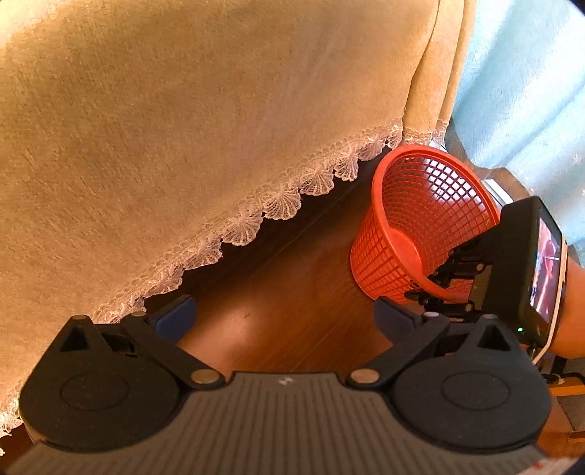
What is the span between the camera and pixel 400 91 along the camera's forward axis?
303 mm

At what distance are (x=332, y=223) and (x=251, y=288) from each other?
0.12 meters

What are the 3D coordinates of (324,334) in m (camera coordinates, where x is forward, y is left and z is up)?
(0.264, -0.038, -0.100)

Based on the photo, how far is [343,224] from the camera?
0.32m

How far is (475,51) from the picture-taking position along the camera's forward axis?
290 mm

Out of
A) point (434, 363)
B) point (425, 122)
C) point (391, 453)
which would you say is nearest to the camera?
point (391, 453)

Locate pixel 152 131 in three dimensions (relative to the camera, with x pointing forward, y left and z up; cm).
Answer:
(16.0, 9.2, 7.2)

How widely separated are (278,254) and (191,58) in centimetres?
21.1

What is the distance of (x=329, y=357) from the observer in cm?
25.3

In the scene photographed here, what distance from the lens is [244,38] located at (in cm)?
15.0

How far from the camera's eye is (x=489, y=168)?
39.3 cm

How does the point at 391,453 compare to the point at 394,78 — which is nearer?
the point at 391,453

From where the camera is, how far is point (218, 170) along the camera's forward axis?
220 mm

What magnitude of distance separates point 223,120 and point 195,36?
0.07 metres

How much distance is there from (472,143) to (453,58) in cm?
18.6

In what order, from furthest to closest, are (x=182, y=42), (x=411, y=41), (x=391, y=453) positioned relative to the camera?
1. (x=411, y=41)
2. (x=182, y=42)
3. (x=391, y=453)

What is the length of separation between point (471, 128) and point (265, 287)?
0.45 meters

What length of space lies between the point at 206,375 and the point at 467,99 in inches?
21.52

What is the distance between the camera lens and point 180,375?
0.06m

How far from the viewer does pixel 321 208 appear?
1.064ft

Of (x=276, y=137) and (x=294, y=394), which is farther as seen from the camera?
(x=276, y=137)

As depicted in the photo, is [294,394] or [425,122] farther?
[425,122]

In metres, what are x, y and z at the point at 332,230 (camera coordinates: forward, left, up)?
(0.314, -0.053, 0.008)
